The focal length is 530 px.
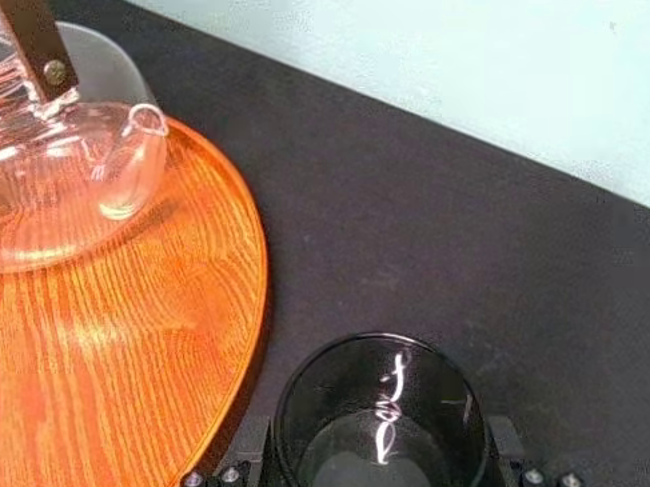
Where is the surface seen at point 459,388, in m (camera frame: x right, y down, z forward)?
(0.046, 0.050, 0.174)

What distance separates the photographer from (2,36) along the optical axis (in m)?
0.25

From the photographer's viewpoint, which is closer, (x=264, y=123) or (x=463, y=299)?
(x=463, y=299)

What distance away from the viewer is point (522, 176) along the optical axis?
324mm

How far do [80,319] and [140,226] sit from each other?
64 millimetres

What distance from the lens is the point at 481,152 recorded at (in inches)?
13.44

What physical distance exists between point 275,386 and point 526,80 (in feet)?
0.74

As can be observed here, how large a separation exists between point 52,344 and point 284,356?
108 mm

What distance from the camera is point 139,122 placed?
0.724ft

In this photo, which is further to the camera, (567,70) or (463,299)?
(567,70)

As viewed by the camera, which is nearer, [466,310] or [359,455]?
[359,455]

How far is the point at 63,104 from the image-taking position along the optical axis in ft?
0.78

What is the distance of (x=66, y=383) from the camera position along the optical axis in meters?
0.23

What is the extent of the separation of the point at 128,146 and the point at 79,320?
0.09 metres

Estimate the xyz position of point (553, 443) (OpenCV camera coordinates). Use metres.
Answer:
(0.095, 0.084, 0.208)

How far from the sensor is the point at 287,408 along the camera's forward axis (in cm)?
17.4

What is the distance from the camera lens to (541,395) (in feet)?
0.73

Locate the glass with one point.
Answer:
(382,434)
